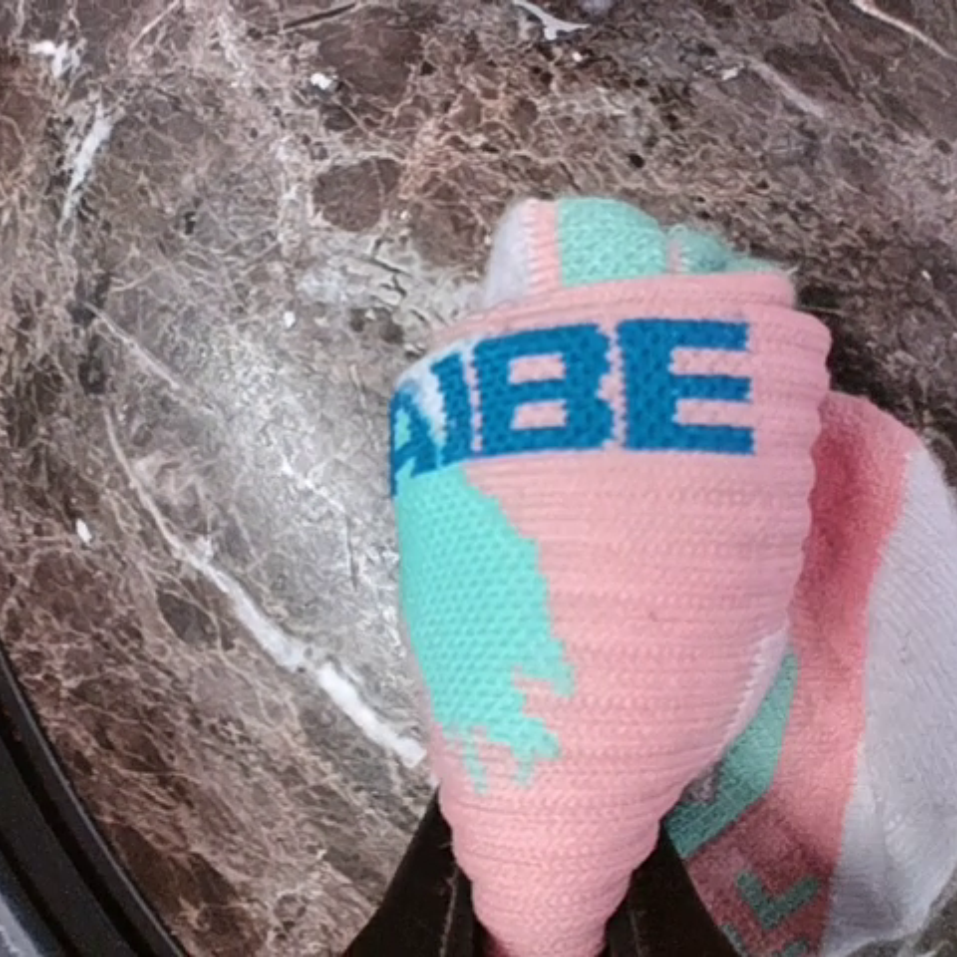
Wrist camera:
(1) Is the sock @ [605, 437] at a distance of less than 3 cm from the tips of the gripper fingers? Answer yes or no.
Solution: no
